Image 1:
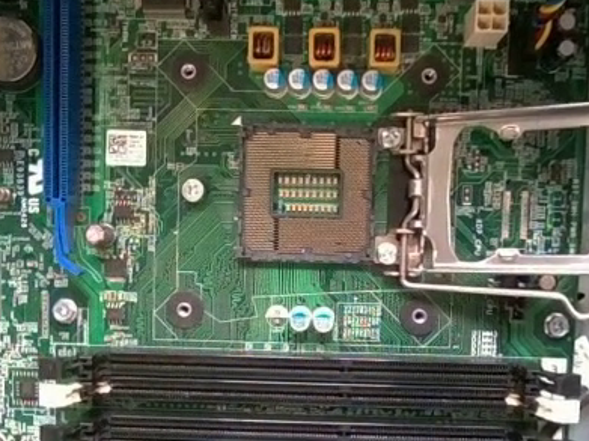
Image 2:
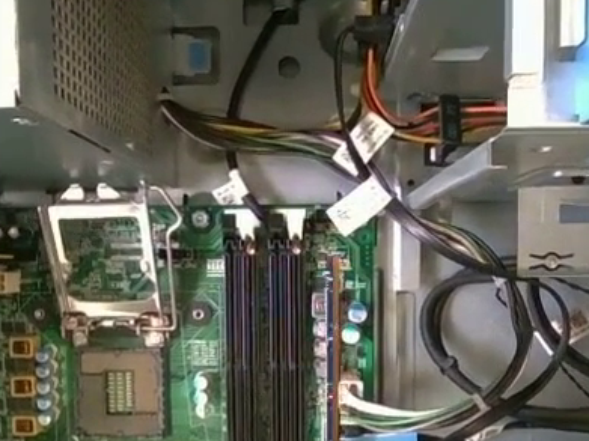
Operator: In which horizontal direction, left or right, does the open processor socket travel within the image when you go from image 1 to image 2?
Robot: Left
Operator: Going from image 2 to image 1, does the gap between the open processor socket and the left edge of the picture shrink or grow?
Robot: Grow
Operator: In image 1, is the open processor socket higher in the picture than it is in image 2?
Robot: Yes
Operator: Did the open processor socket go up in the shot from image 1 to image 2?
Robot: No
